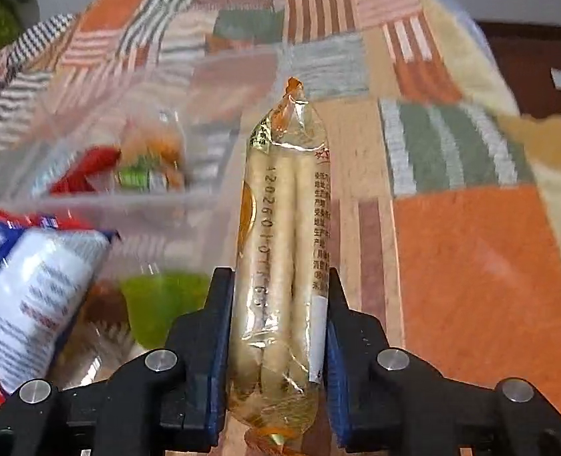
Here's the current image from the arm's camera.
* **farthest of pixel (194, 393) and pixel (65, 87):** pixel (65, 87)
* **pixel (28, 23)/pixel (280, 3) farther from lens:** pixel (28, 23)
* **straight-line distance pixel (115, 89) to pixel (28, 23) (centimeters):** 150
